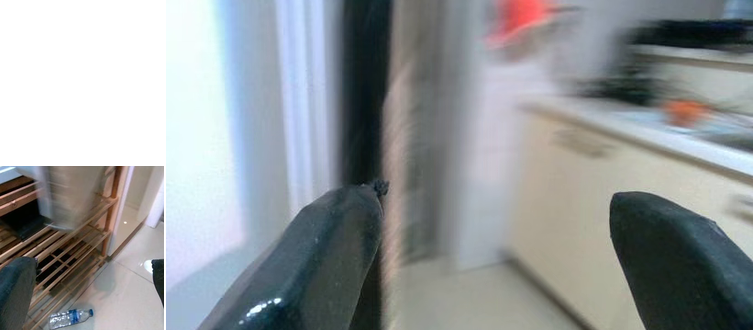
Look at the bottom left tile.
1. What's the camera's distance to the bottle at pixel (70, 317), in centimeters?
77.7
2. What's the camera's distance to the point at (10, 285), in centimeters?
6.6
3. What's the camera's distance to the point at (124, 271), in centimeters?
99.8
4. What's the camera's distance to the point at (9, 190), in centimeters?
34.9
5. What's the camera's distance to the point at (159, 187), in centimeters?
105.3
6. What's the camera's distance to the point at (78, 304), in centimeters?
86.8
